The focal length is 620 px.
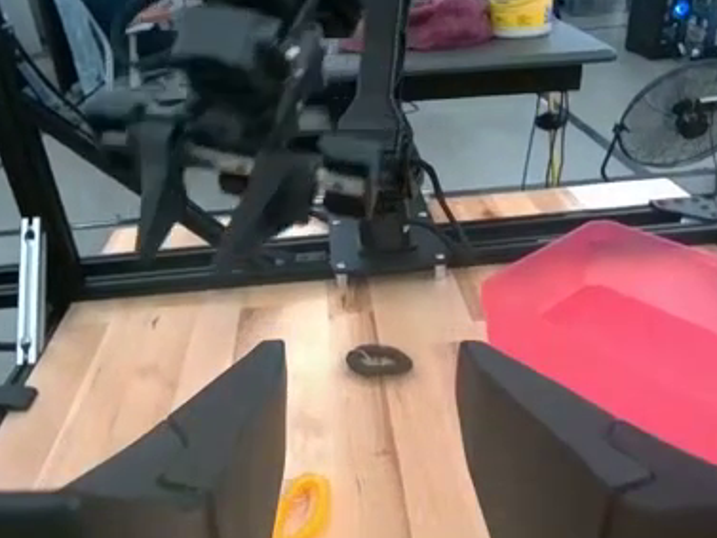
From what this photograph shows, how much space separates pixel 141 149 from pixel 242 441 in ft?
1.030

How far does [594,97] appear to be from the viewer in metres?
3.942

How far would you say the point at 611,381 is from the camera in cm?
46.7

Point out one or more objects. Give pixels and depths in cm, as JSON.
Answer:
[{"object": "orange keychain", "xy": [299, 514], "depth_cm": 42.3}, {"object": "black keychain", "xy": [377, 360], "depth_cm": 55.5}]

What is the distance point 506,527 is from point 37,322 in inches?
24.58

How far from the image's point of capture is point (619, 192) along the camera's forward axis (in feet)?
2.668

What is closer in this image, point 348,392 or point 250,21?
point 250,21

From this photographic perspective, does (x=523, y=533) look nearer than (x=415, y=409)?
Yes

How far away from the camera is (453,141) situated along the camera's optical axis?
3.322 m

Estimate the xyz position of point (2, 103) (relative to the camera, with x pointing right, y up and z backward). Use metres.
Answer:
(-0.337, 0.157, -0.560)

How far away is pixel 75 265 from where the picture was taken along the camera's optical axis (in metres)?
0.669

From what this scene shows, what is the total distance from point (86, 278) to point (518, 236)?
0.503m

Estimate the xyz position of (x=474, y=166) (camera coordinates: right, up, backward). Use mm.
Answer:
(546, 489, -2974)

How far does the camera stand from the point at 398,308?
2.069ft

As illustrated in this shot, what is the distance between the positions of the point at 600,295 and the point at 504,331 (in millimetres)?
154

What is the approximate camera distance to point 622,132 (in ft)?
8.822

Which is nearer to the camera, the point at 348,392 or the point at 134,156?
the point at 134,156

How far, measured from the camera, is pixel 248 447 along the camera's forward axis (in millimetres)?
68
